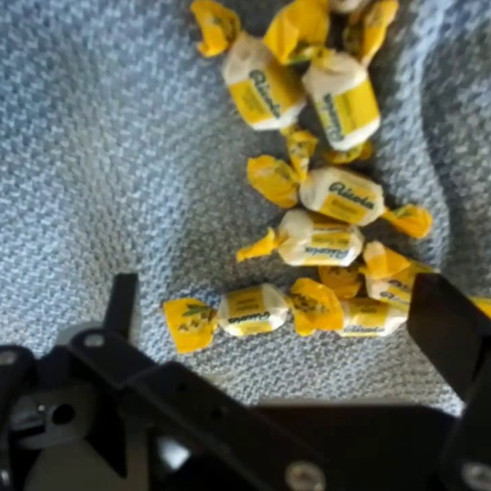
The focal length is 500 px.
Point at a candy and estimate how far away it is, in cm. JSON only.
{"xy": [316, 241], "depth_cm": 15.2}
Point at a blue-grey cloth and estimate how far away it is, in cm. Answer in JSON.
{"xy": [95, 189], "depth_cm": 16.1}
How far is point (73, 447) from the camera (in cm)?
23.7
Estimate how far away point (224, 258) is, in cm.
17.4
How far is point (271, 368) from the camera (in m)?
0.202
